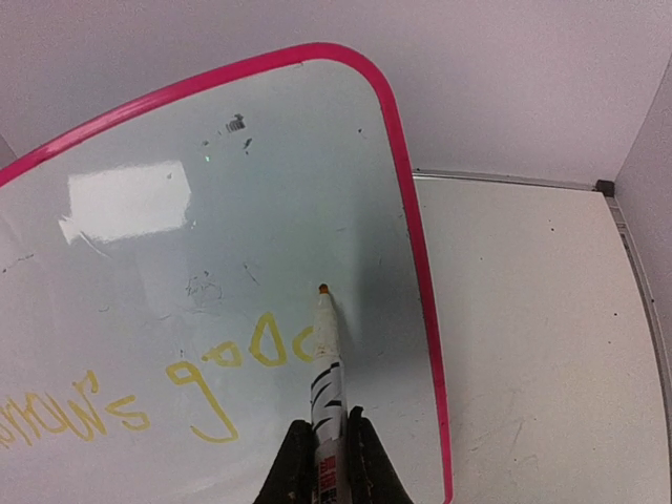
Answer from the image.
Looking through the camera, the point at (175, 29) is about 14.3 in away.
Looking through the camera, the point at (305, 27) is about 13.7 in away.
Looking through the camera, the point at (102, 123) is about 3.9 in away.
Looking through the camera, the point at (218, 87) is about 4.0 in away.
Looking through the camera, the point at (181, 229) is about 4.6 in away.
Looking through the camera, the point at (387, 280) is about 5.5 in away.
